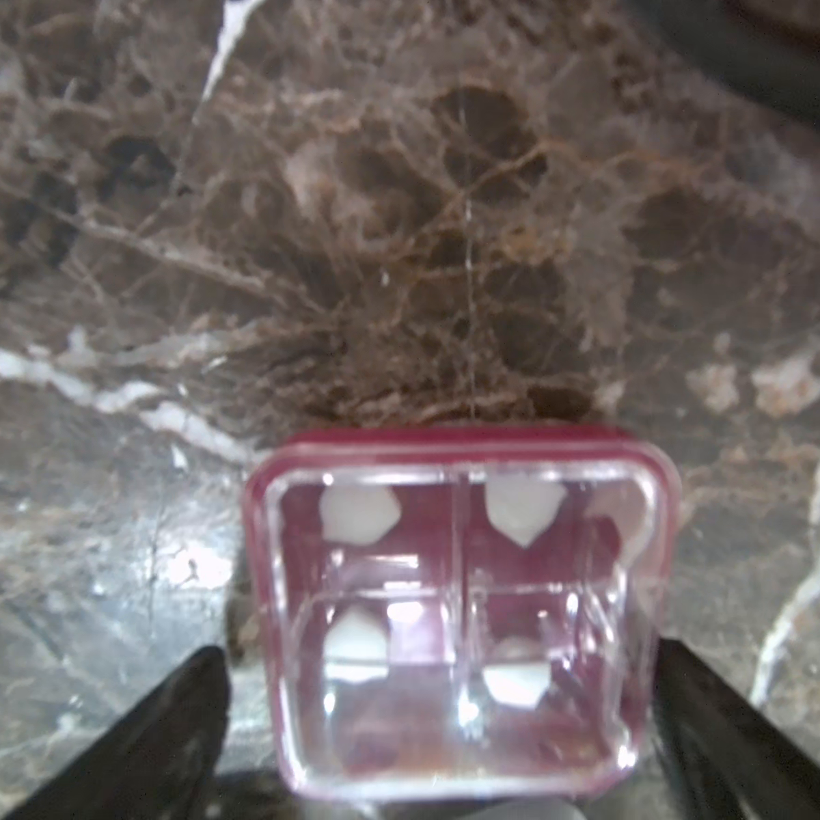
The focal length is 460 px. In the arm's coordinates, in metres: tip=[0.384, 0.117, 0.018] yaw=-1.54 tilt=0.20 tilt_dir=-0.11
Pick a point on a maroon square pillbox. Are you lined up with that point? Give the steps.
Maroon square pillbox: pixel (459, 618)
Spot straight below the gripper: (442, 668)
Gap right in the image ~ 0.003 m
Gap up in the image ~ 0.012 m
Image right, in the arm's axes = (cos(yaw), sin(yaw)) = (cos(-1.54), sin(-1.54)) = (0.031, -1.000)
Image up, in the arm's axes = (-sin(yaw), cos(yaw)) = (1.000, 0.031)
Move = gap right * image right + gap up * image up = 0.003 * (0.031, -1.000) + 0.012 * (1.000, 0.031) = (0.012, -0.003) m
Target = tip + move = (0.384, 0.117) + (0.012, -0.003) = (0.396, 0.114) m
Length of the move = sqrt(0.012**2 + (-0.003)**2) = 0.012 m
Lined up (within 0.02 m)? 0.012 < 0.02, so yes
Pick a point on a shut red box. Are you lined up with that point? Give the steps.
Shut red box: pixel (459, 568)
Spot straight below the gripper: (442, 668)
Gap right in the image ~ 0.003 m
Gap up in the image ~ 0.023 m
Image right, in the arm's axes = (cos(yaw), sin(yaw)) = (cos(-1.54), sin(-1.54)) = (0.031, -1.000)
Image up, in the arm's axes = (-sin(yaw), cos(yaw)) = (1.000, 0.031)
Move = gap right * image right + gap up * image up = 0.003 * (0.031, -1.000) + 0.023 * (1.000, 0.031) = (0.023, -0.002) m
Target = tip + move = (0.384, 0.117) + (0.023, -0.002) = (0.407, 0.115) m
Length of the move = sqrt(0.023**2 + (-0.002)**2) = 0.023 m
Lined up (within 0.02 m)? 0.023 >= 0.02, so no
